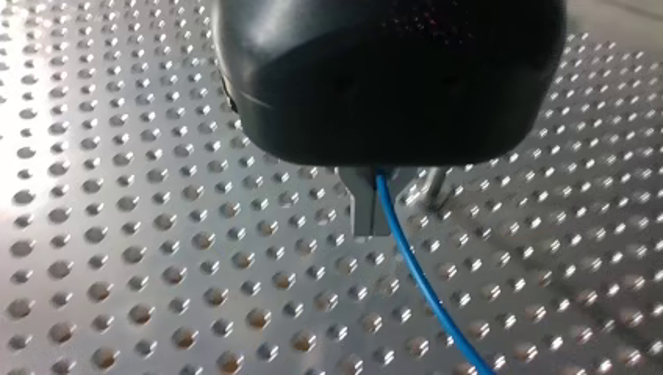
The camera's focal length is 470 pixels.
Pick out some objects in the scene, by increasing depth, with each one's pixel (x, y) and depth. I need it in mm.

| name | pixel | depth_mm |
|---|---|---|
| silver metal part | [143, 232] | 209 |
| silver metal part | [433, 196] | 233 |

